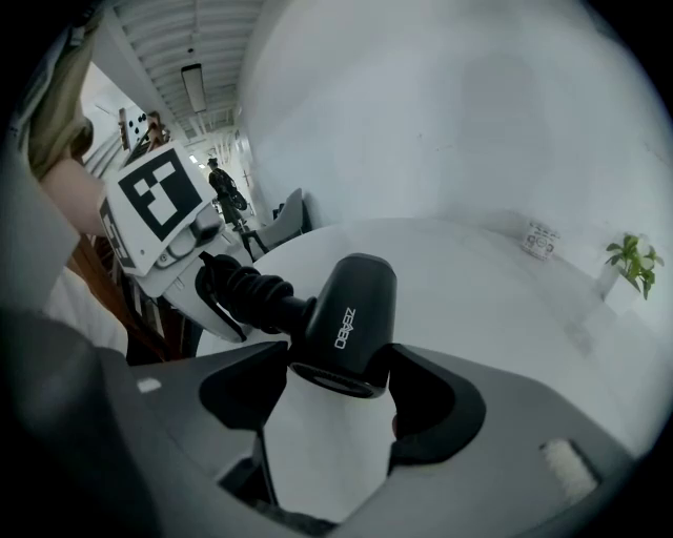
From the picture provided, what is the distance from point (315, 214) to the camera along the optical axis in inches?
42.41

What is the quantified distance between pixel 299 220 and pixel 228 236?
0.900 meters

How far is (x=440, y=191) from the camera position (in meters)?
0.393

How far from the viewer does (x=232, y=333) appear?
144 mm

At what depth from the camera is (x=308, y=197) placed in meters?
1.051

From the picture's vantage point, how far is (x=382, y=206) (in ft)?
1.962

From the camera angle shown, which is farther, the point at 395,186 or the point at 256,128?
the point at 256,128

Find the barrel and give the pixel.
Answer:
[352,314]

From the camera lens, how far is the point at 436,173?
1.230 ft

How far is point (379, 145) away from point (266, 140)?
4.478 ft

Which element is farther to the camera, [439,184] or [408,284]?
[439,184]

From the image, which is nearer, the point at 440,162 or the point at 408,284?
the point at 408,284

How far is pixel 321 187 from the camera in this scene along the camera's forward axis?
0.875 meters

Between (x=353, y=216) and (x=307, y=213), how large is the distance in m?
0.522

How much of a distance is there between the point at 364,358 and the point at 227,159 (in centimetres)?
548.3

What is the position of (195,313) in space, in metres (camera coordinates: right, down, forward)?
(-0.139, 0.045, 0.118)

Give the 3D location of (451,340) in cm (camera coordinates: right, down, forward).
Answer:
(13.5, 8.9, 15.8)

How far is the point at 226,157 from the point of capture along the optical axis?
3.313 meters
